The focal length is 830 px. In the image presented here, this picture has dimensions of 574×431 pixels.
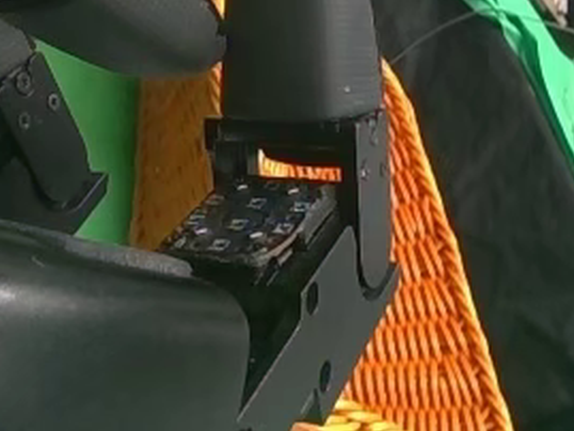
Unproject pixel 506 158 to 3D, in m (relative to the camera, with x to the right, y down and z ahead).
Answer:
(0.262, -0.069, 1.003)

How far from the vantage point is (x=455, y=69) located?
109.4 centimetres

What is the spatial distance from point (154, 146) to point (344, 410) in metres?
0.165

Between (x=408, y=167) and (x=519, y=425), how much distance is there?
1.589 feet

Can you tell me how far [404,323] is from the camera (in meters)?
0.441

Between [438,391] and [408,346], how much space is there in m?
0.029

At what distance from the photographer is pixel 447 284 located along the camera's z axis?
445 millimetres

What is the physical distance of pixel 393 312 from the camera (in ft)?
1.463

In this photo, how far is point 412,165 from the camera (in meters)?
0.493

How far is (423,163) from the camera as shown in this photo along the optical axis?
1.620 ft

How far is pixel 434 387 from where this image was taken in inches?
16.34

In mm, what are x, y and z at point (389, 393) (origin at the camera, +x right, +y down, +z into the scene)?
(50, 86, 422)

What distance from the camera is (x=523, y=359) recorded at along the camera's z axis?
0.902m

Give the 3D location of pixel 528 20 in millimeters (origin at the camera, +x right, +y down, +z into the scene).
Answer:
(328, -266, 1118)

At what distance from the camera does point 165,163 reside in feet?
1.230
